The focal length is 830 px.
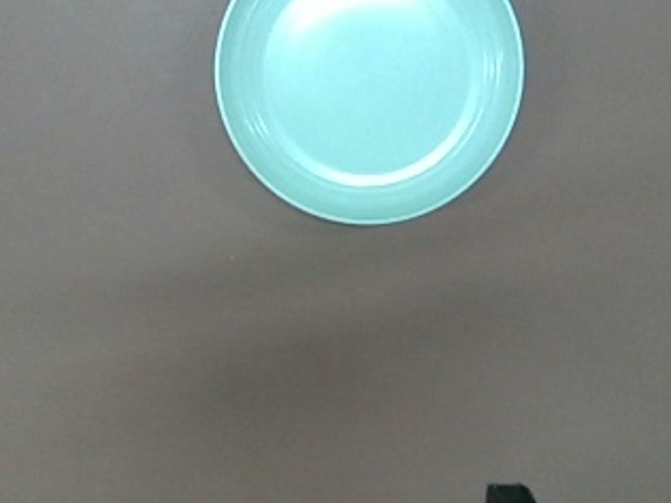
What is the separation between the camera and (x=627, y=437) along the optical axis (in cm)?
61.4

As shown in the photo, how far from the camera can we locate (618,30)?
1.799ft

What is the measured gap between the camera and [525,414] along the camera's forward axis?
0.61 m

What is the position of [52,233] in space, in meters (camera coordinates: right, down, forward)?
(-0.196, -0.013, 0.562)

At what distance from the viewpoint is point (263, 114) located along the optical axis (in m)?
0.54

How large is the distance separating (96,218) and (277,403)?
0.18 m

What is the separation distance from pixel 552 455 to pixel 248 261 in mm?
261

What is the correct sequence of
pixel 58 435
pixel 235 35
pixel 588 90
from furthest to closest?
pixel 58 435 → pixel 588 90 → pixel 235 35

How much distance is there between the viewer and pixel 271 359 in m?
0.59

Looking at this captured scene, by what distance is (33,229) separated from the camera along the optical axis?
0.56 meters

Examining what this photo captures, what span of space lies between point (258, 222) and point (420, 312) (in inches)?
5.10

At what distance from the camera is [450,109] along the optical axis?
1.798ft

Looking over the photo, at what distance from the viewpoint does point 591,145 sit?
0.56 m

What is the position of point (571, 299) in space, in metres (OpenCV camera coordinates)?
(0.164, 0.033, 0.589)

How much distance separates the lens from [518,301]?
588mm

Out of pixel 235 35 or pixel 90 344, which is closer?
pixel 235 35

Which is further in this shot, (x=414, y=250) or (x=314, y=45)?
(x=414, y=250)

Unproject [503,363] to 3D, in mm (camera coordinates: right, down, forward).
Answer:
(118, 78, 597)

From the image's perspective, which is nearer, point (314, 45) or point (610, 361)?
point (314, 45)

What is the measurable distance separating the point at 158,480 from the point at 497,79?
37.0 cm

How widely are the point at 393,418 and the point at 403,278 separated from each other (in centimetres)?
10.4

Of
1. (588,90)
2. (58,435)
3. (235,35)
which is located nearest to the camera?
(235,35)

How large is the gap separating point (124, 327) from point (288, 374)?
120 millimetres
